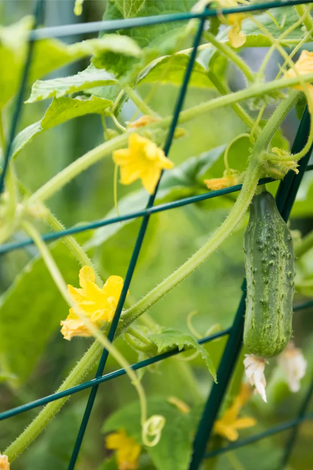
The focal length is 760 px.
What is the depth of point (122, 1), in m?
0.437
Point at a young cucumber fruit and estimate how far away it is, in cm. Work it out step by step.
Pixel: (268, 279)
Edges: (265, 191), (268, 355)
Span in pixels = sqrt((268 - 265)^2 + (355 - 191)^2) = 164 px
True span ≈ 9.9 cm
Distance from the camera = focal length * true span / span in pixels = 760 * 9.9 / 164 = 45.9 cm
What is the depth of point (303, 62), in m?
0.422
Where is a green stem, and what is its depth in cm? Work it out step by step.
Pixel: (166, 284)
Edges: (10, 459), (297, 93)
Span in pixels = sqrt((297 - 10)^2 + (459 - 93)^2) = 465 px
True span ≈ 27.2 cm
Distance from the camera = focal length * true span / span in pixels = 760 * 27.2 / 465 = 44.5 cm
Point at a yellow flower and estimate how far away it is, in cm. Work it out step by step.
Pixel: (91, 303)
Edges: (67, 339), (110, 275)
Span in pixels = sqrt((110 - 67)^2 + (339 - 275)^2) = 77 px
True span ≈ 4.4 cm
Distance from the camera = focal length * true span / span in pixels = 760 * 4.4 / 77 = 43.4 cm
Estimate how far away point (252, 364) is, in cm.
47.3
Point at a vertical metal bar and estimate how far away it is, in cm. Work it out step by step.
Pixel: (134, 253)
Edges: (71, 469), (203, 18)
Span in pixels = sqrt((203 - 71)^2 + (469 - 18)^2) = 470 px
True span ≈ 26.7 cm
Distance from the camera = focal length * true span / span in pixels = 760 * 26.7 / 470 = 43.2 cm
